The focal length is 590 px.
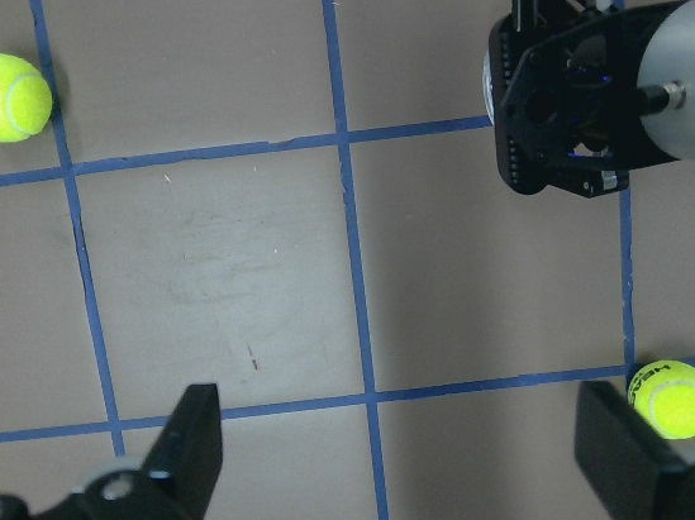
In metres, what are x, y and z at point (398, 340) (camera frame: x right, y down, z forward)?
(0.046, 0.074, 0.541)

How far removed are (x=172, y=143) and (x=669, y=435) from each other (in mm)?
491

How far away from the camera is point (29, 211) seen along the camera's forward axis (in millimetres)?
519

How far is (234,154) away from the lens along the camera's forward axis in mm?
509

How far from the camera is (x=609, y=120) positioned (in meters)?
0.275

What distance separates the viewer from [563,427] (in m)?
0.555

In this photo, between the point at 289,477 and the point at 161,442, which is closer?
the point at 161,442

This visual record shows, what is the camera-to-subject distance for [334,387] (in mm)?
549

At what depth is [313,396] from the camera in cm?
55.1

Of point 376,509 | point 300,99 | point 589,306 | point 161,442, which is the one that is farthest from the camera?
point 376,509

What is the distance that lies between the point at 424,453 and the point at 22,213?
424 millimetres

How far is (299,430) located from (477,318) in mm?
196

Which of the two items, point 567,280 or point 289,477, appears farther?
point 289,477

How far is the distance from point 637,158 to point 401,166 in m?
0.256

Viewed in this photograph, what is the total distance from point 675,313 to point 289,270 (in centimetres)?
35.2

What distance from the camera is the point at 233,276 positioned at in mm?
530

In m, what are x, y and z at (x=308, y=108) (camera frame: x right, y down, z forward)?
(-0.033, -0.129, 0.501)

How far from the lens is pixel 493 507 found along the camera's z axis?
0.572 metres

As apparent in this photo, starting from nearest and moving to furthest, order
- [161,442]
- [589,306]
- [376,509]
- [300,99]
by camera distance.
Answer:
[161,442], [300,99], [589,306], [376,509]

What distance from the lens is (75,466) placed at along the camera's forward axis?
565mm

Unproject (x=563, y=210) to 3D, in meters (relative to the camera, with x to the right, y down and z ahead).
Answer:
(0.190, -0.043, 0.517)

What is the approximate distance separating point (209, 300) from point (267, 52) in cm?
22.1

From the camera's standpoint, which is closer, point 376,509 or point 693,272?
point 693,272
